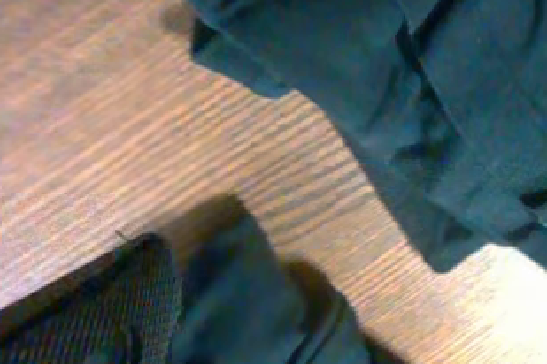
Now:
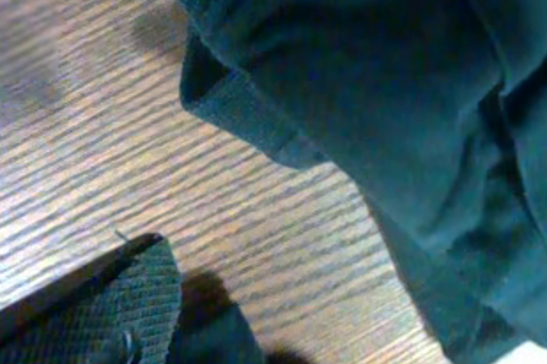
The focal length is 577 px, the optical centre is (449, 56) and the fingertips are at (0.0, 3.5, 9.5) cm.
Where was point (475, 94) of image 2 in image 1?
[387, 33]
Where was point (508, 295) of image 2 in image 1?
[450, 196]
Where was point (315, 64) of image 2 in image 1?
[268, 19]
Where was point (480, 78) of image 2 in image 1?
[388, 21]
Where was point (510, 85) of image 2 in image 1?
[414, 25]
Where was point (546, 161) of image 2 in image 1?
[455, 82]
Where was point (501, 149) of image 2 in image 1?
[420, 76]
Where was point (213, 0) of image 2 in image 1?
out of view
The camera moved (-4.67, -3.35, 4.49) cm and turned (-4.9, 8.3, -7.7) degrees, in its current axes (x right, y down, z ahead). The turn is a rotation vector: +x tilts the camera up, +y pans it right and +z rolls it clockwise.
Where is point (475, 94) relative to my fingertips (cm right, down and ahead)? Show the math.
Match in image 1: (387, 33)
Lens distortion: small
With the camera's turn undone = (387, 33) rotated by (4.9, -8.3, 7.7) degrees = (307, -32)
Disparity in x = 307 - 475 = -168 px
Pixels from centre = 307 - 449 = -142 px
Depth = (focal length × move right - pixels from centre × move ahead) / disparity = (577 × (-4.67) - (-142) × 4.49) / (-168) = (-2694.59 - (-637.58)) / (-168) = -2057.01 / (-168) = 12.2 cm
Right of the camera = (x - centre x) × depth / focal length = (475 - 449) × 12.2 / 577 = 0.5 cm
Down from the camera = (y - centre y) × depth / focal length = (94 - 56) × 12.2 / 577 = 0.8 cm
From the fingertips = (right, down, depth) - fingertips = (0.5, 0.8, 12.2) - (0.0, 3.5, 9.5) = (0.5, -2.7, 2.7) cm
Would closing now pinch that exact spot? no
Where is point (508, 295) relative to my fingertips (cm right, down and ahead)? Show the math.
Match in image 1: (450, 196)
Lens distortion: small
With the camera's turn undone = (450, 196) rotated by (4.9, -8.3, 7.7) degrees = (351, 139)
Disparity in x = 351 - 508 = -157 px
Pixels from centre = 351 - 449 = -98 px
Depth = (focal length × move right - pixels from centre × move ahead) / disparity = (577 × (-4.67) - (-98) × 4.49) / (-157) = (-2694.59 - (-440.02)) / (-157) = -2254.57 / (-157) = 14.4 cm
Right of the camera = (x - centre x) × depth / focal length = (508 - 449) × 14.4 / 577 = 1.5 cm
Down from the camera = (y - centre y) × depth / focal length = (295 - 56) × 14.4 / 577 = 6.0 cm
From the fingertips = (right, down, depth) - fingertips = (1.5, 6.0, 14.4) - (0.0, 3.5, 9.5) = (1.5, 2.5, 4.9) cm
Would closing now pinch that exact spot? no
